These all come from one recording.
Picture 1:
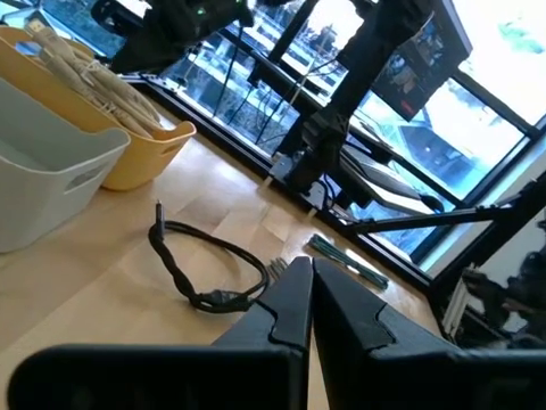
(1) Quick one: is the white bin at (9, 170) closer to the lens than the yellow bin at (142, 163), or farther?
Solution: closer
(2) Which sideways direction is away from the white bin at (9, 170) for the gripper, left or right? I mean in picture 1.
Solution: right
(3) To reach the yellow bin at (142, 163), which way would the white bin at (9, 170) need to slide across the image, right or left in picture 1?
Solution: right
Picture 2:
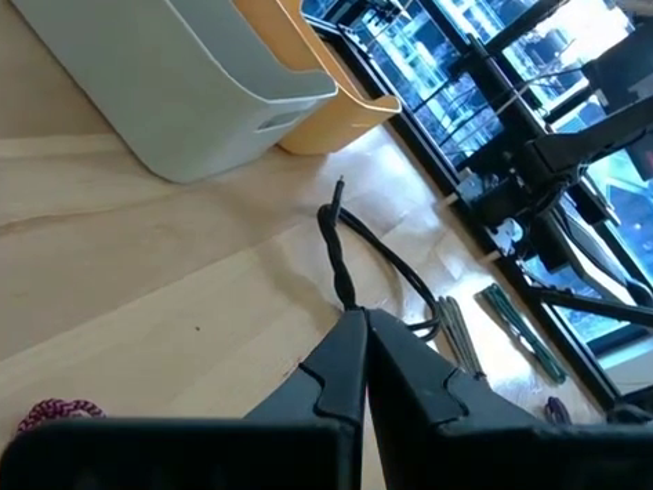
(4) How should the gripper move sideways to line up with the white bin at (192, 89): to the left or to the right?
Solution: left
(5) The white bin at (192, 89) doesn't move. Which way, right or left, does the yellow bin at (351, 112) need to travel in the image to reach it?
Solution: left
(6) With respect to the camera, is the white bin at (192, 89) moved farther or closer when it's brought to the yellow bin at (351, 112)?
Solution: farther
